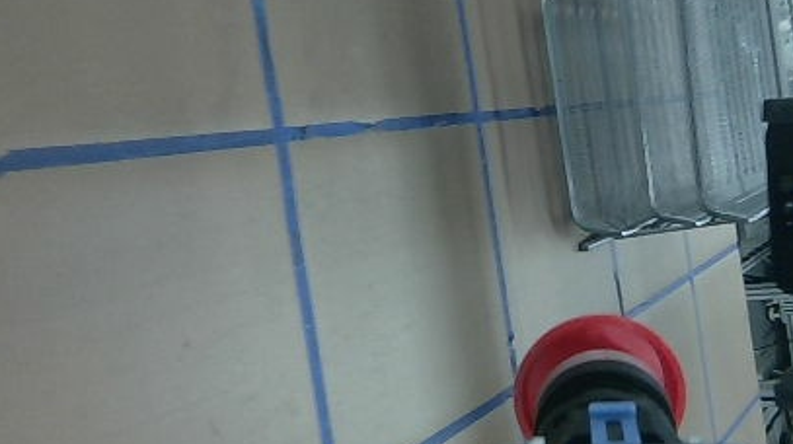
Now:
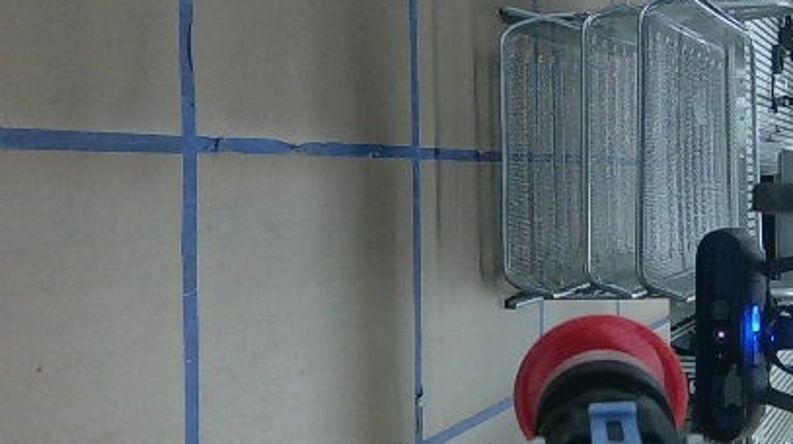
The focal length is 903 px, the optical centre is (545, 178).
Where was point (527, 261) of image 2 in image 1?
[593, 205]
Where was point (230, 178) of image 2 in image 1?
[320, 160]
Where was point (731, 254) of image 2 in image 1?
moved
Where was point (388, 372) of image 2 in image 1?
[481, 320]
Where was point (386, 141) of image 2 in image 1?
[450, 109]
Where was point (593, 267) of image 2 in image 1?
[657, 203]
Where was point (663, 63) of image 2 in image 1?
out of view
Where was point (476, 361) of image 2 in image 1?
[559, 302]
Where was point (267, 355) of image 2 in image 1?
[373, 314]
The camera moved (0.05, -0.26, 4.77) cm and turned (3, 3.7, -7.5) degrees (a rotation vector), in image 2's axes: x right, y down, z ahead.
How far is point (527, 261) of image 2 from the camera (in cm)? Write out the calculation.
In image 1: (593, 205)
Lens distortion: small
With the camera's turn undone = (593, 205) rotated by (-3, -3.7, 7.5) degrees = (528, 254)
Disparity in y = 254 - 261 = -7 px, too small to triangulate
Depth by eye ≈ 85.7 cm
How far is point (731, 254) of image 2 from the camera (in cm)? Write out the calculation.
In image 1: it moved, so can't triangulate
Depth by eye ≈ 35.0 cm
